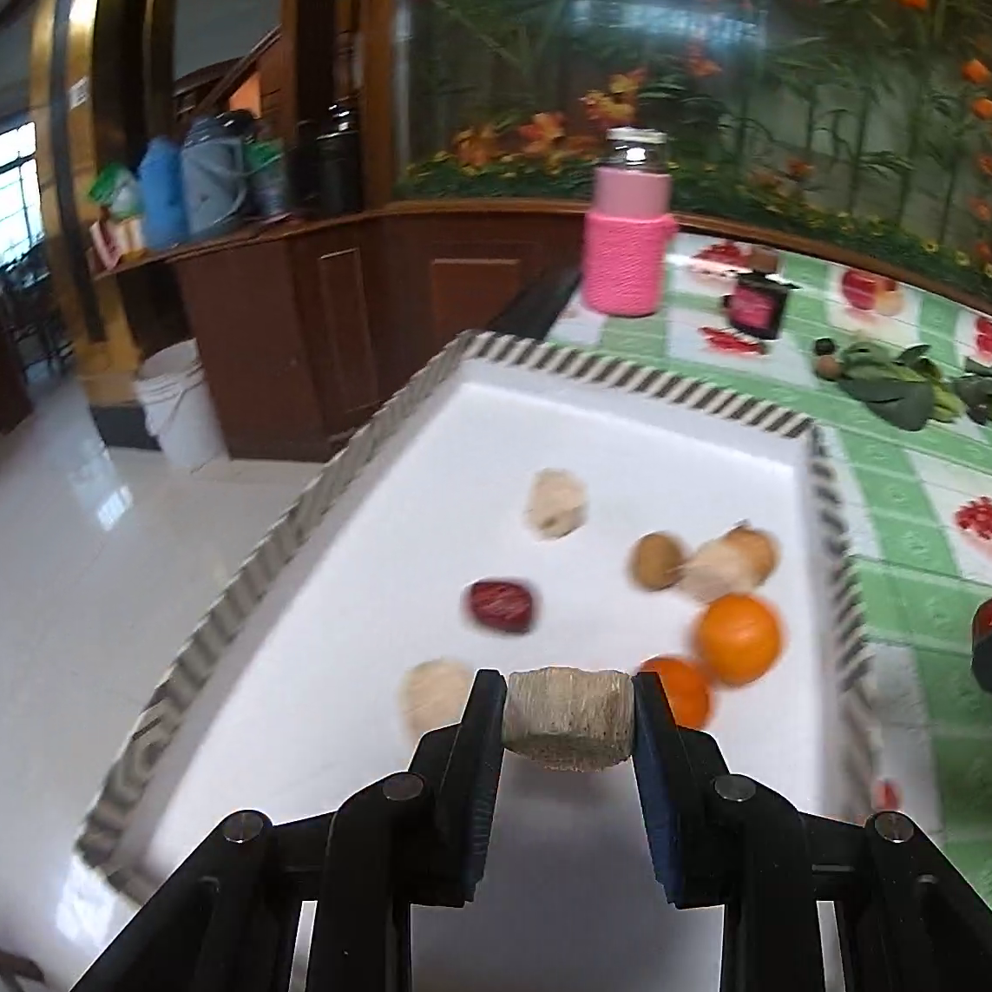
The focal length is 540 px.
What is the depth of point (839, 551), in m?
0.221
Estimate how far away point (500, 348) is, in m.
0.307
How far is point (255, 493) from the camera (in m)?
1.392
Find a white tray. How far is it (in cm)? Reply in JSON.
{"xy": [641, 438], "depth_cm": 30.8}
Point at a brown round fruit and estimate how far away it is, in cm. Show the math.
Position in the image: (656, 560)
Edges: (647, 591), (666, 533)
Size in the image = √((666 − 647)² + (591 − 533)²) = 61 px
Physical size ≈ 2.6 cm
Depth = focal length × physical size ÷ size in the image = 540 × 2.6 ÷ 61 = 23.0 cm
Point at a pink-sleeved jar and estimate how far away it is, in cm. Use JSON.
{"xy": [628, 234], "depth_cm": 41.3}
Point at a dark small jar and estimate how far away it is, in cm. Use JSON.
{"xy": [758, 304], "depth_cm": 45.0}
